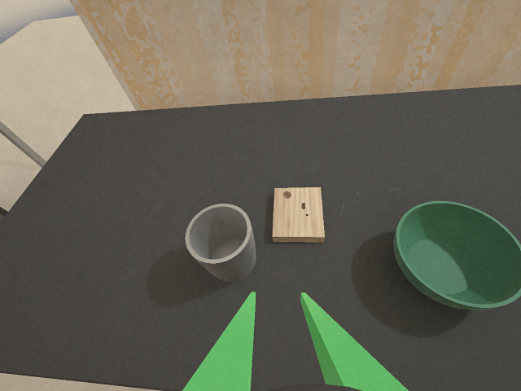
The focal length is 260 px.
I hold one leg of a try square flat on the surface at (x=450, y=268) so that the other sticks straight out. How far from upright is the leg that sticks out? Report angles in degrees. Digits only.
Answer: 0
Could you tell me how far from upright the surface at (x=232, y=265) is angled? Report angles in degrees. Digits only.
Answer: 3
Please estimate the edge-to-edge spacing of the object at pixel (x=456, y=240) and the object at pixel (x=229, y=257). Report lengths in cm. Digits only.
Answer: 16.7
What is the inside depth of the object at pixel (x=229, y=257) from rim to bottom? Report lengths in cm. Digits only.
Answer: 7.8
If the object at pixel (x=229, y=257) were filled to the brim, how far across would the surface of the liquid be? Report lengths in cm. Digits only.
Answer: 7.0
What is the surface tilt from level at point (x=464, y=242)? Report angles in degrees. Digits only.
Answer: 47
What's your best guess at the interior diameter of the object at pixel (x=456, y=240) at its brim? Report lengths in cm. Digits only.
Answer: 11.9
